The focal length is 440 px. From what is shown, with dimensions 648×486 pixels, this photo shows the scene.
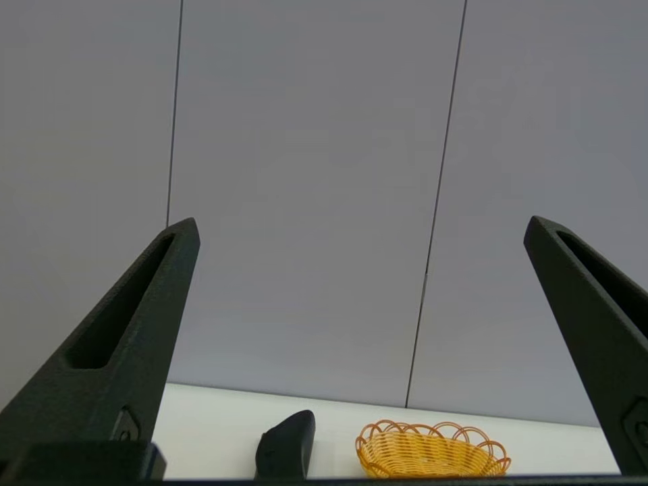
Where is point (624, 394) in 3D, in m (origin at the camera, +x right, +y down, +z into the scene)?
(0.057, 0.029, 0.081)

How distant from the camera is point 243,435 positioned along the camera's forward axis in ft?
1.919

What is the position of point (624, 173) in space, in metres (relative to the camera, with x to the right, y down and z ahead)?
(0.450, -0.104, 0.636)

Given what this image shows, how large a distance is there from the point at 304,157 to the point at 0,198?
46.6cm

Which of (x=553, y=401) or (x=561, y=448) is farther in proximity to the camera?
(x=553, y=401)

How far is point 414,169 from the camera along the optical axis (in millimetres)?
646

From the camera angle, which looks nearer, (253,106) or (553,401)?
(253,106)

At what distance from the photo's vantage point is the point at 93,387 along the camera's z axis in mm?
69

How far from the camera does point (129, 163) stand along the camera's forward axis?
657mm

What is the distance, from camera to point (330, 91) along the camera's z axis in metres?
0.632

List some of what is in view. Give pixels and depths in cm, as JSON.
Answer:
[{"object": "basket", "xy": [433, 449], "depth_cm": 54.3}, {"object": "case", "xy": [286, 447], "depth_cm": 49.3}]

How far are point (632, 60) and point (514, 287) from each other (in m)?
0.367

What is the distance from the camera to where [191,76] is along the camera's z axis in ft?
2.083

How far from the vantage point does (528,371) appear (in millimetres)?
688

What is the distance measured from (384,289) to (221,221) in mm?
270

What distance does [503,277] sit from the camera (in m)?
0.668

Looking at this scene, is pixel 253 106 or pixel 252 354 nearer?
pixel 253 106

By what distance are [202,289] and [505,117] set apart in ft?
1.721
